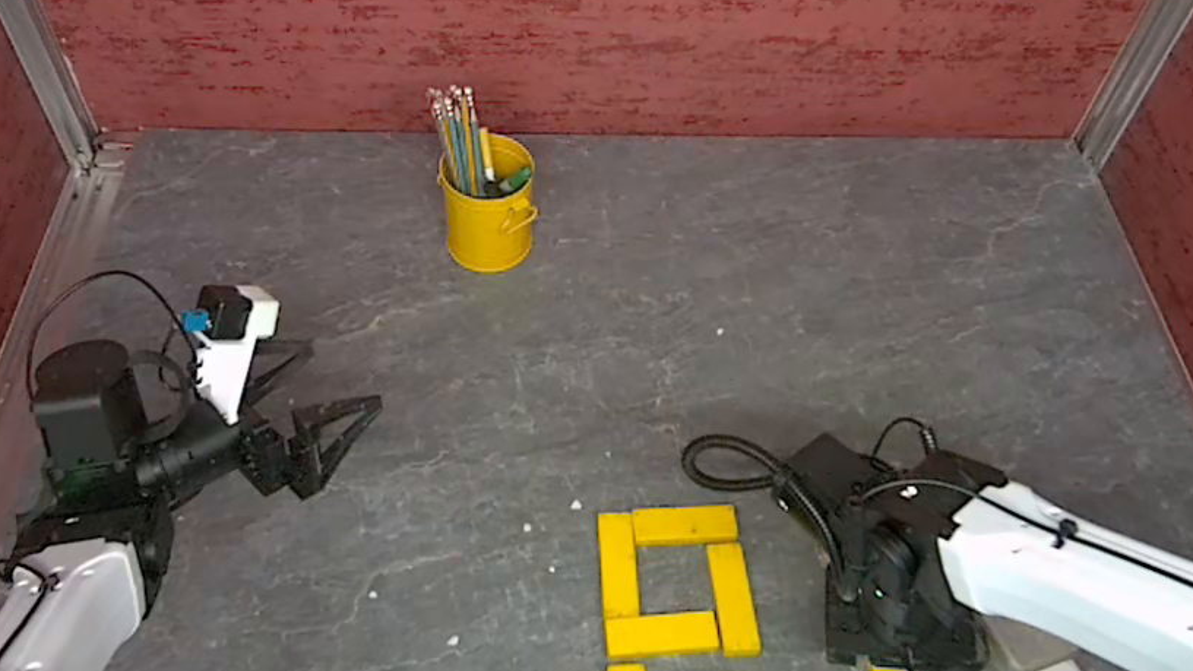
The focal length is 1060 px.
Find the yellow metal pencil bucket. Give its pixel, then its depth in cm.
(487, 233), 105.9 cm
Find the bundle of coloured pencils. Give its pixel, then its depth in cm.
(461, 141), 103.9 cm
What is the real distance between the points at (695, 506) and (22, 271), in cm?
77.3
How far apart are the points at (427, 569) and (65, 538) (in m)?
0.358
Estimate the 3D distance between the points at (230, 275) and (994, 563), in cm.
79.9
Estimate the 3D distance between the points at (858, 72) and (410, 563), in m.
0.722
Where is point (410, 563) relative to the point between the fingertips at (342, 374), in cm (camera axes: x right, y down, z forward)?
4.2, 17.4, 8.7
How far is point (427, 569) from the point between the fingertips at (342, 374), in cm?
20.7
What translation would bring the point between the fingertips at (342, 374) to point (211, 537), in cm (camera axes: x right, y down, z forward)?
-13.3, 15.4, 9.7
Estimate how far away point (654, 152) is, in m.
1.236
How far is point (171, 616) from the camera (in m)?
0.885
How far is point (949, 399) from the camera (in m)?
1.020
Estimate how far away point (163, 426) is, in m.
0.736
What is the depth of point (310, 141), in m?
1.234
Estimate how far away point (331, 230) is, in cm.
114.9
